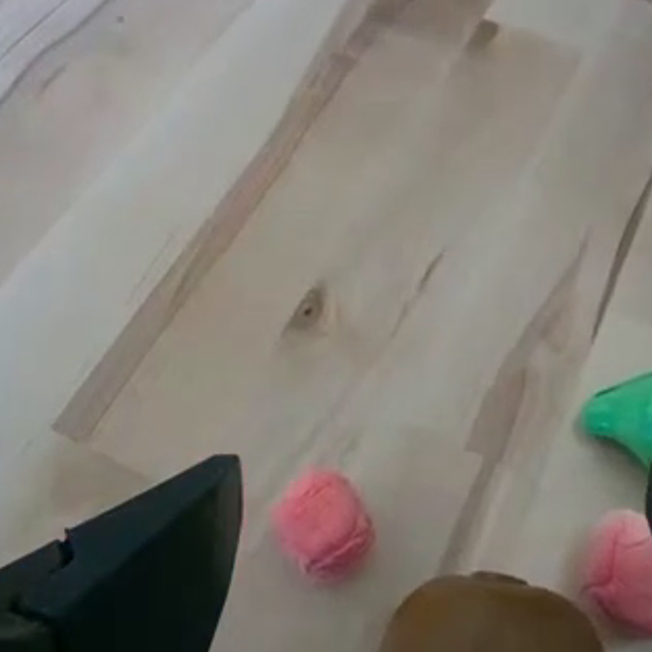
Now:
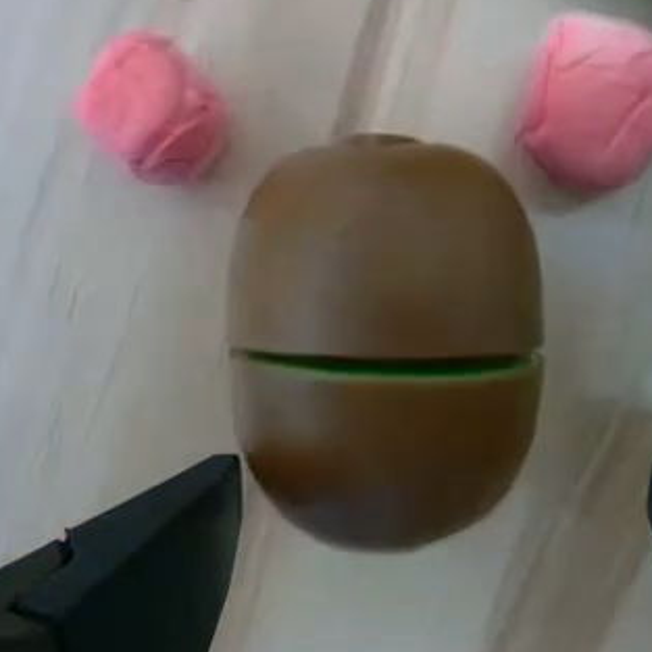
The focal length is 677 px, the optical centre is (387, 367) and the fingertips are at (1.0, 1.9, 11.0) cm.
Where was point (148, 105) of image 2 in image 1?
[333, 524]
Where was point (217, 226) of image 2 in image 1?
[354, 615]
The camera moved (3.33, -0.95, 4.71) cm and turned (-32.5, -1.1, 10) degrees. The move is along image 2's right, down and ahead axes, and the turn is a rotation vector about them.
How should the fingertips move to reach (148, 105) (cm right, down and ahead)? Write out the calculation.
Match in image 1: (333, 524)
Lens distortion: small
Corrected for the turn = (333, 524) rotated by (32.5, 1.1, -10) degrees = (339, 136)
Disparity in x = 339 - 148 = 191 px
Pixels from centre = 339 - 387 = -48 px
Depth = (focal length * move right - pixels from centre * move ahead) / disparity = (677 * 3.33 - (-48) * 4.71) / 191 = (2254.41 - (-226.08)) / 191 = 2480.49 / 191 = 13.0 cm
Right of the camera = (x - centre x) * depth / focal length = (148 - 387) * 13.0 / 677 = -4.6 cm
Down from the camera = (y - centre y) * depth / focal length = (105 - 367) * 13.0 / 677 = -5.0 cm
From the fingertips = (right, down, depth) - fingertips = (-4.6, -5.0, 13.0) - (1.0, 1.9, 11.0) = (-5.6, -6.9, 2.0) cm
Would closing now pinch that exact spot? no
